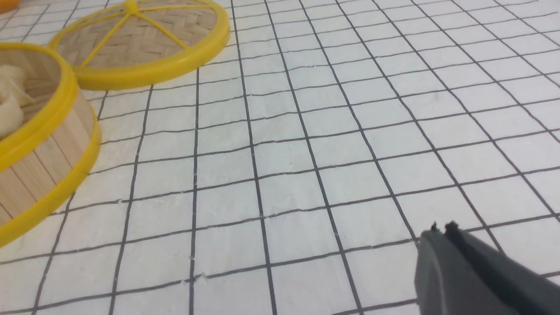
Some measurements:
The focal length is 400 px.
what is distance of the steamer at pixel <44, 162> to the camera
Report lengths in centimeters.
28.7 cm
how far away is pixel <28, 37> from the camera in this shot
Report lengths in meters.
0.558 m
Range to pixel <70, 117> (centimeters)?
31.1 cm
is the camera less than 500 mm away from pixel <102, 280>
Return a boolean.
true
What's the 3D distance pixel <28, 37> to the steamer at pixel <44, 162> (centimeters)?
37.6 cm
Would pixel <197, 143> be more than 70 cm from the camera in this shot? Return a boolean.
false
